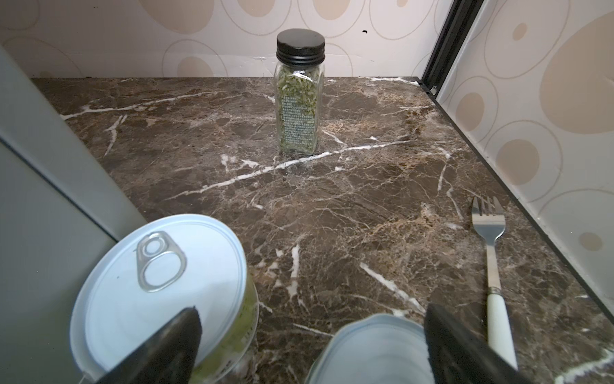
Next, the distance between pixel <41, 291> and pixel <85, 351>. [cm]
2.9 centimetres

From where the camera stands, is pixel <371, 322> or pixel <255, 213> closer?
pixel <371, 322>

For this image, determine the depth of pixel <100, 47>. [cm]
35.3 centimetres

